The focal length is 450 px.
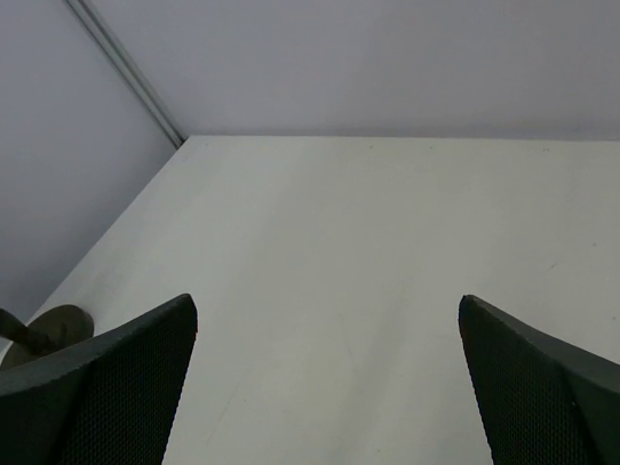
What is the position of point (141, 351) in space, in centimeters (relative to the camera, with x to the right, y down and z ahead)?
(-4.0, 2.9, 10.8)

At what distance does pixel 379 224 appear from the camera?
0.60 metres

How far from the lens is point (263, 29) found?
697mm

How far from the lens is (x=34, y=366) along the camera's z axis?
0.09 m

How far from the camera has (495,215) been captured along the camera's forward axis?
0.54 m

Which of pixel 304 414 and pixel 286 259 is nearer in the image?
pixel 304 414

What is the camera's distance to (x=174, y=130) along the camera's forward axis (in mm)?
1021

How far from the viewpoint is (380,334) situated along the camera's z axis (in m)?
0.49

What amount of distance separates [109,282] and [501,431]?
2.525 ft

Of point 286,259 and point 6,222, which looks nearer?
point 286,259

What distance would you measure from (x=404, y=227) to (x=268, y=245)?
206 mm

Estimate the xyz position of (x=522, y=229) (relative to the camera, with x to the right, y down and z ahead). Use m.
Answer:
(0.247, -0.004, 0.507)

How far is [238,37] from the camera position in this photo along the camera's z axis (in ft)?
2.41

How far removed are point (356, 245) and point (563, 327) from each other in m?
0.27

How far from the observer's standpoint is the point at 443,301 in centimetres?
48.8

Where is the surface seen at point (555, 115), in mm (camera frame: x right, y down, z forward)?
(323, -154, 576)

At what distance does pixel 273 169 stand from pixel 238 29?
229 millimetres

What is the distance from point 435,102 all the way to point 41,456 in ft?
2.16

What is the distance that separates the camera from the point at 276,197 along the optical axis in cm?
73.9

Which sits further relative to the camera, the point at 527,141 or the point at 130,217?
the point at 130,217

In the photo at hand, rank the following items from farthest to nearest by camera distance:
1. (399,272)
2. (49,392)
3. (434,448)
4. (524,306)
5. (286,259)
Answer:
(286,259) → (399,272) → (524,306) → (434,448) → (49,392)

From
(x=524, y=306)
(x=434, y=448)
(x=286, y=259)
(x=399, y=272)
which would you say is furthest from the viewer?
(x=286, y=259)

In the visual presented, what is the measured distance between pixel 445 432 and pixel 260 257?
1.176 feet
